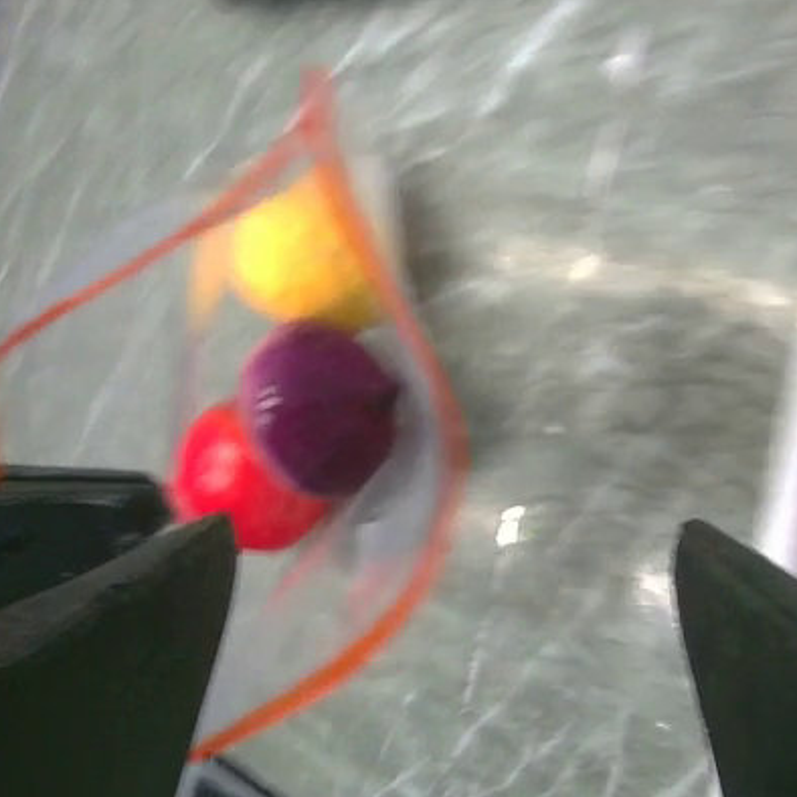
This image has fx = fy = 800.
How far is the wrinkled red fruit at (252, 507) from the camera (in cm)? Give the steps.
Actual size ≈ 7.2 cm
Edges: (184, 439), (290, 545)
Size in pixels = √((290 − 184)² + (545 − 439)²) = 150 px
Distance from the camera = focal length × actual size ÷ size in pixels = 800 × 7.2 ÷ 150 = 38.4 cm
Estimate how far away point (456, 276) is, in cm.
38.5
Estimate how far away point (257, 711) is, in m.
0.465
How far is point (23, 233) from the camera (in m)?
0.572
